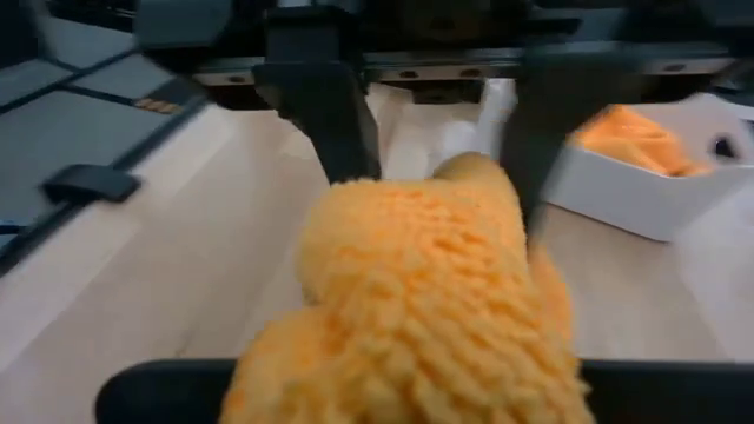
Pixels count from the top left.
Please estimate the fingertips' distance from the small white plastic bin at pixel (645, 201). Measure in centimeters.
About 27.2 centimetres.
